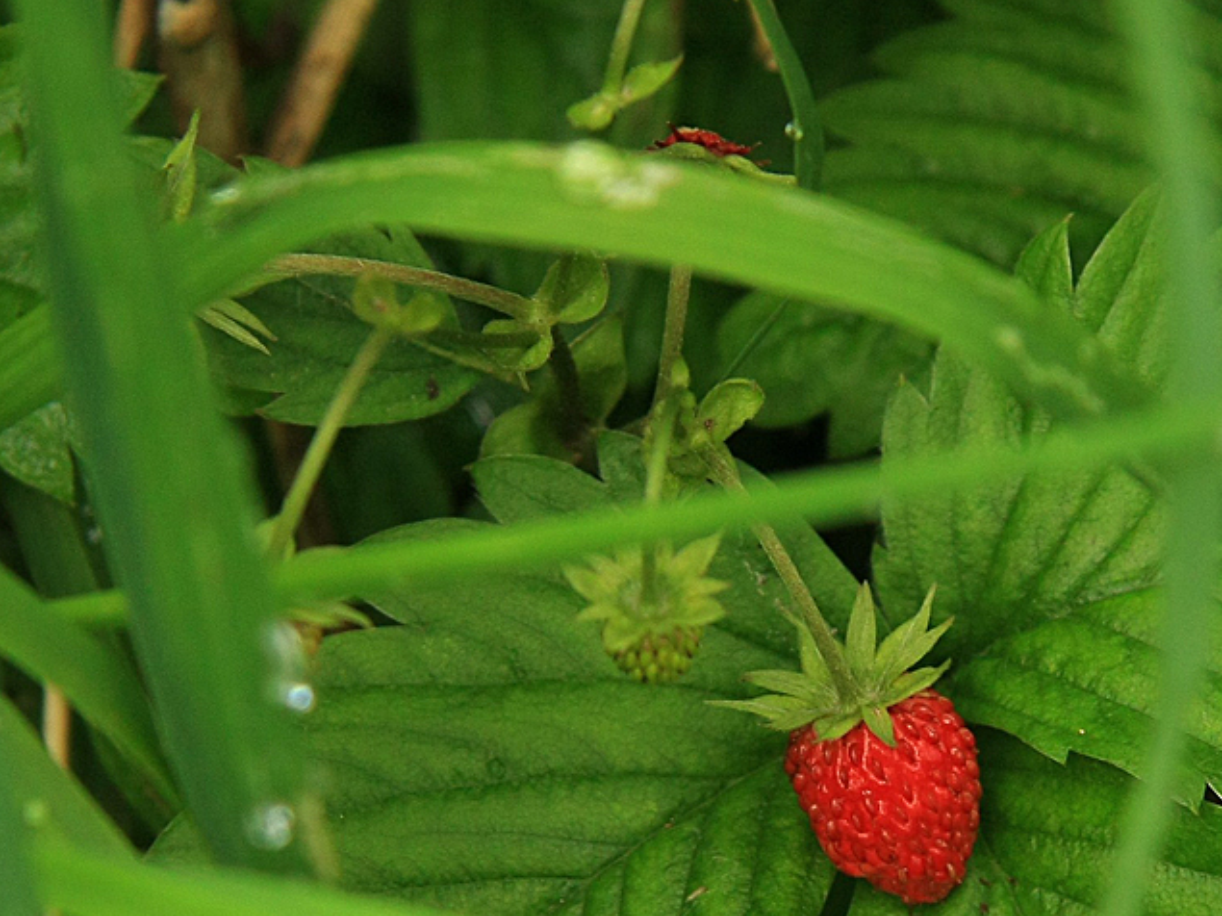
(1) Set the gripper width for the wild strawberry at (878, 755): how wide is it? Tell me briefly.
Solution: Roughly 1.1 centimetres.
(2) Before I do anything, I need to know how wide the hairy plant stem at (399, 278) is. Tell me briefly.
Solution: That'd be about 0.1 centimetres.
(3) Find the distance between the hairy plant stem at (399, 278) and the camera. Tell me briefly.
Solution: The depth is 13.1 centimetres.
